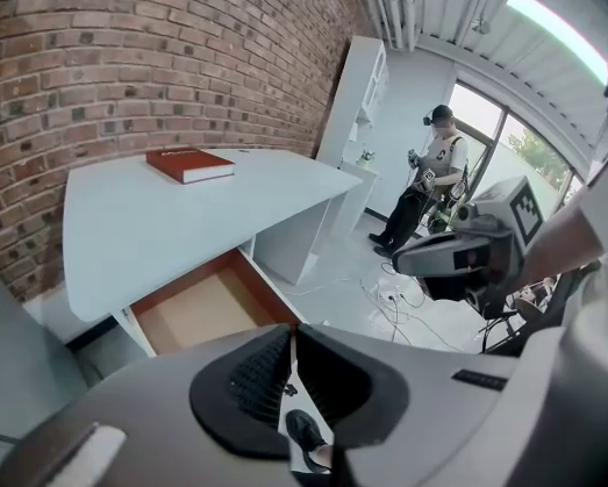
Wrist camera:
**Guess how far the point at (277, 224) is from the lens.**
~105.2 centimeters

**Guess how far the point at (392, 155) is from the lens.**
~231.5 centimeters

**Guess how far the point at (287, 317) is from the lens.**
~42.2 centimeters

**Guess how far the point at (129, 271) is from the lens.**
~15.3 centimeters

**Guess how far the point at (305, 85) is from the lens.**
~100.9 centimeters

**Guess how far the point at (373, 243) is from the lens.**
~200.3 centimeters

